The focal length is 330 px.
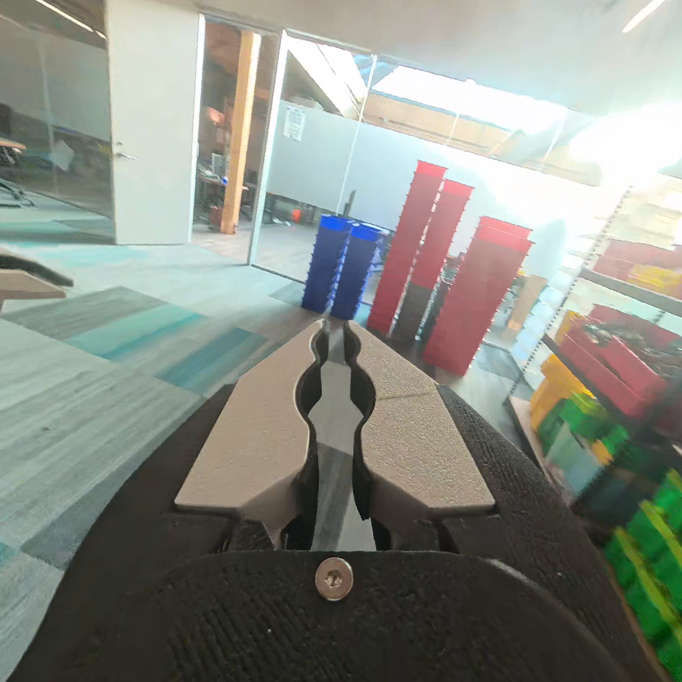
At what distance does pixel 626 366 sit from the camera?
1.489 m

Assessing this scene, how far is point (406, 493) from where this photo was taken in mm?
65

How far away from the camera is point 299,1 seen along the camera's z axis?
10.686 feet

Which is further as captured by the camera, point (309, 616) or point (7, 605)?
point (7, 605)

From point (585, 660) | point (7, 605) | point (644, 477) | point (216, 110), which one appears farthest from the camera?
point (216, 110)

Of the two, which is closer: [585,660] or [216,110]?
[585,660]

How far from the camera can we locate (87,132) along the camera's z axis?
168.20 inches

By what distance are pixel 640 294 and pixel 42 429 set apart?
2.796 m

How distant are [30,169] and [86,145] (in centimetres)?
108.9

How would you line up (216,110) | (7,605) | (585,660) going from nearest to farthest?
1. (585,660)
2. (7,605)
3. (216,110)

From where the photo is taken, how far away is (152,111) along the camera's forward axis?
342.4 centimetres

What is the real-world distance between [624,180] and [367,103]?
8.250 feet

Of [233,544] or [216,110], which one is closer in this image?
[233,544]

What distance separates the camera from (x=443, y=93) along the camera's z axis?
334.4 centimetres

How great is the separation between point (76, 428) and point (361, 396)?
1757 millimetres

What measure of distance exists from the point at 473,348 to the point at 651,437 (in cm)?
160.1

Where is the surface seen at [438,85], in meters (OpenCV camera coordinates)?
(0.958, -2.500, 3.338)

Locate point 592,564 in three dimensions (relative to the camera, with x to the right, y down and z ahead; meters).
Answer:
(0.043, 0.038, 0.054)

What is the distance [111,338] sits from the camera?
2037mm

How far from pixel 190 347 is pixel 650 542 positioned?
251.3 cm

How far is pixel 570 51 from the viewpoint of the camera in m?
2.950

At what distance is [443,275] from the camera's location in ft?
11.546

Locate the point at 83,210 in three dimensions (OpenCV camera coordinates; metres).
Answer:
(-3.548, -1.773, 4.543)
